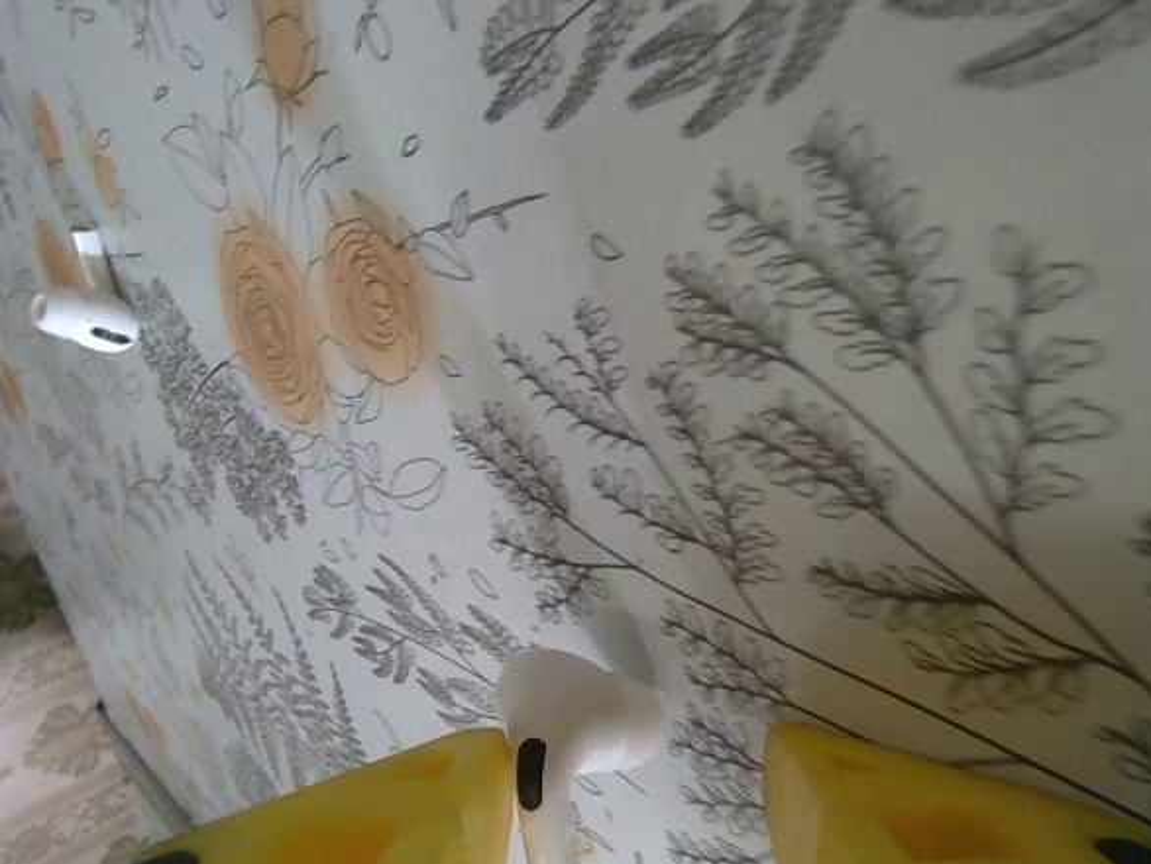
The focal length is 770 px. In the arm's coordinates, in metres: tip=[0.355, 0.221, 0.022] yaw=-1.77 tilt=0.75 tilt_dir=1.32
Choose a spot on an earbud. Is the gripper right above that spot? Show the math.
Earbud: at (572, 725)
Going straight down, the gripper lands at: (698, 717)
Offset right in the image ≈ -0.009 m
Offset up in the image ≈ 0.003 m
Image right, in the arm's axes = (cos(yaw), sin(yaw)) = (cos(-1.77), sin(-1.77)) = (-0.198, -0.980)
Image up, in the arm's axes = (-sin(yaw), cos(yaw)) = (0.980, -0.198)
Move = offset right * image right + offset up * image up = -0.009 * (-0.198, -0.980) + 0.003 * (0.980, -0.198) = (0.005, 0.008) m
Goal = tip + move = (0.355, 0.221) + (0.005, 0.008) = (0.360, 0.229) m
Length of the move = sqrt(0.005^2 + 0.008^2) = 0.009 m
Lined up (within 0.02 m)? 0.009 < 0.02, so yes
